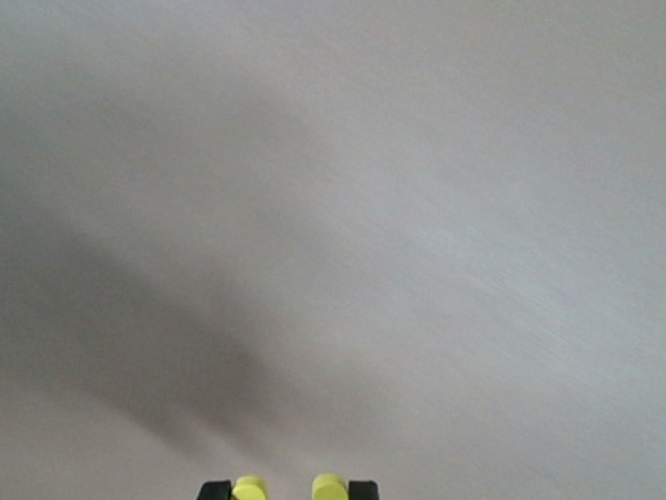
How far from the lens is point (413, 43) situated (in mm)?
198

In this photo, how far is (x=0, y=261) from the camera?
0.200m

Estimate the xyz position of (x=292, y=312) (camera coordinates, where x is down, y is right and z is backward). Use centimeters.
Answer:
(2.1, -1.4, -20.7)

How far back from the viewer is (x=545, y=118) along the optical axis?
20.3 cm

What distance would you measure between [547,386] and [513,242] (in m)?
0.053

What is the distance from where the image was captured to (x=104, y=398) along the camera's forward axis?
0.207 meters

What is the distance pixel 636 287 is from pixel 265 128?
0.137 m

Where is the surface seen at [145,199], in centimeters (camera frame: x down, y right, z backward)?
(-1.6, -6.0, -20.0)

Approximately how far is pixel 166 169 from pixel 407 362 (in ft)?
0.336

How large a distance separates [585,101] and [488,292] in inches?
2.74

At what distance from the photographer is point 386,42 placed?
198mm

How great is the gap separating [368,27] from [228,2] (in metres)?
0.044

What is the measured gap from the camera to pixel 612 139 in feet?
0.674

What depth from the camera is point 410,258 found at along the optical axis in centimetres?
20.7

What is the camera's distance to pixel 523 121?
0.203 metres

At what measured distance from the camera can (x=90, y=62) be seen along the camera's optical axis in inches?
7.64

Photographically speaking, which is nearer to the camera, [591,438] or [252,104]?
[252,104]

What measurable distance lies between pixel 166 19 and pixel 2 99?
57mm

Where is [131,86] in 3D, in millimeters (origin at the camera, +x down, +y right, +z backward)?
(-51, -63, -195)
